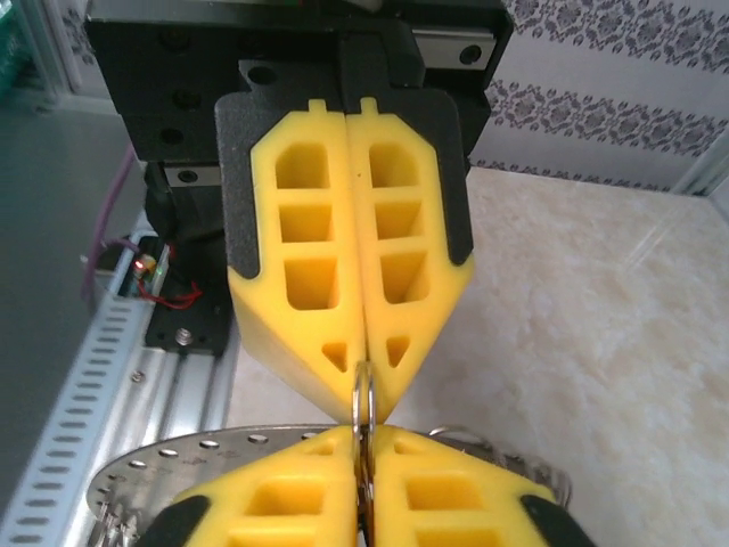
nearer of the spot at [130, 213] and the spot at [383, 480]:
The spot at [383, 480].
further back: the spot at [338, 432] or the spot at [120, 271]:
The spot at [120, 271].
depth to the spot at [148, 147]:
12.1 cm.
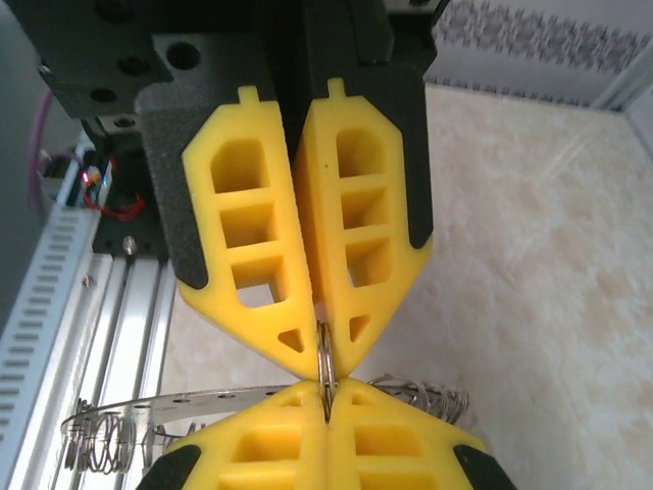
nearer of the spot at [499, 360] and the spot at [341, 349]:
The spot at [341, 349].
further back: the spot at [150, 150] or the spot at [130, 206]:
The spot at [130, 206].
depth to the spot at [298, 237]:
8.3 cm.
